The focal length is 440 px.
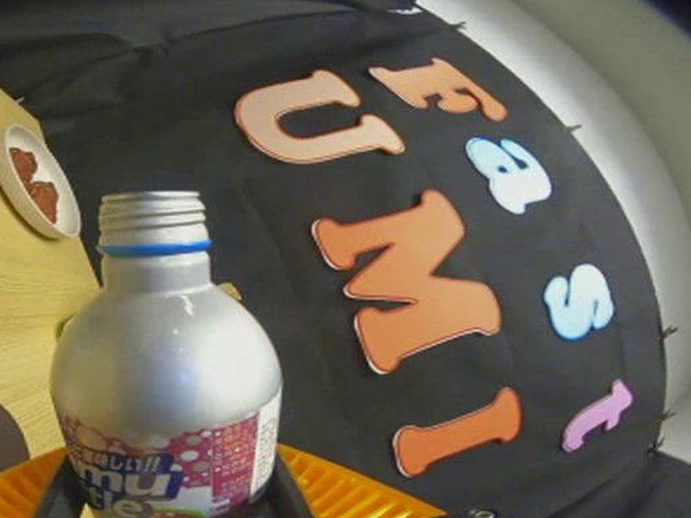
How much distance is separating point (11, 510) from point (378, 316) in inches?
30.34

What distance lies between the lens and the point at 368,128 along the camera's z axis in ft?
2.984

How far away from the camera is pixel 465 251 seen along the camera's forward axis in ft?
2.893

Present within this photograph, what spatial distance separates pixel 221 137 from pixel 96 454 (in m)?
0.859

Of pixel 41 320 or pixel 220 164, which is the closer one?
pixel 41 320

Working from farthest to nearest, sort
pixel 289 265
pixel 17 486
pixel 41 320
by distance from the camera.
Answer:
1. pixel 289 265
2. pixel 41 320
3. pixel 17 486

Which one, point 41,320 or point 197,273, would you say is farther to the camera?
point 41,320

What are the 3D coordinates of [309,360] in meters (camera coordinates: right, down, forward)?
(-0.060, 0.212, 0.788)

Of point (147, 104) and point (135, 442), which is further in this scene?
point (147, 104)

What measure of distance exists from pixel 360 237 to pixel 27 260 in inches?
23.86

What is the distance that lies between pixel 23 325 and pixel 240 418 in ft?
1.069

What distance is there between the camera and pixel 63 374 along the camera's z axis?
3.45 inches

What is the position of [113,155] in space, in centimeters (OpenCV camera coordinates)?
(-46.3, -26.5, 79.9)

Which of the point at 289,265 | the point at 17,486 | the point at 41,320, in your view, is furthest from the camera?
the point at 289,265

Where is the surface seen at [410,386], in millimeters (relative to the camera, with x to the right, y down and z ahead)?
(139, 267, 803)

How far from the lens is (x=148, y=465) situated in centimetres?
8.8

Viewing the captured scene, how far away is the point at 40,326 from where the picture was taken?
1.104ft

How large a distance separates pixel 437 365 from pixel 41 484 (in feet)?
2.607

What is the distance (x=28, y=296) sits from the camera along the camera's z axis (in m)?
0.335

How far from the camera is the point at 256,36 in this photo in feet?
2.896

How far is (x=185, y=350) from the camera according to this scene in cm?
9.4

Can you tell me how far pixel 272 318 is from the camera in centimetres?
79.1

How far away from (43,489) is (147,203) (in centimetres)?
9.5
